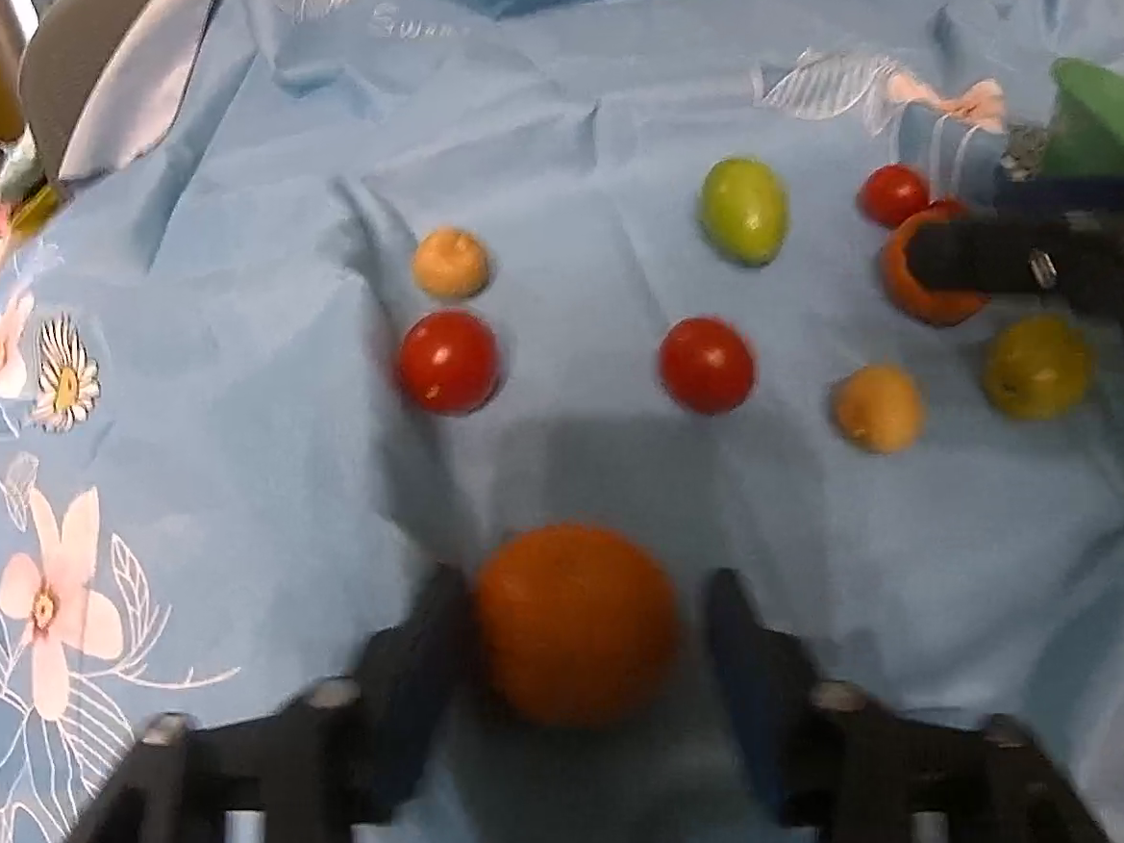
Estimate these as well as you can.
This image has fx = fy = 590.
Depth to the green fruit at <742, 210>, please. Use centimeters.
19.3 centimeters
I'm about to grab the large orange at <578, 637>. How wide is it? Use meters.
0.038 meters
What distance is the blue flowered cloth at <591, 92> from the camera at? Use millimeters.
233 millimeters
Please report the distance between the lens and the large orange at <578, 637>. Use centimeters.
9.9 centimeters
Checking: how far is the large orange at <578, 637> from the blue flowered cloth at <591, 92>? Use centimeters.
23.1 centimeters
